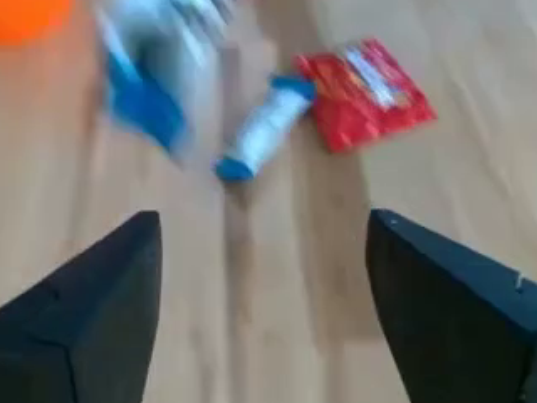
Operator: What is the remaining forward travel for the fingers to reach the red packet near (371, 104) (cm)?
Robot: Roughly 24.1 cm
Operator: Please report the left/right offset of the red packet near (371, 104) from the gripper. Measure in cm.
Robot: 8.6 cm right
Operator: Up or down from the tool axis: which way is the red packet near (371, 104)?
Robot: Down
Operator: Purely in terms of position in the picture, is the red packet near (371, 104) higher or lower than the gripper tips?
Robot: Higher
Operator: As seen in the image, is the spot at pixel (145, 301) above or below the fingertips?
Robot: Below
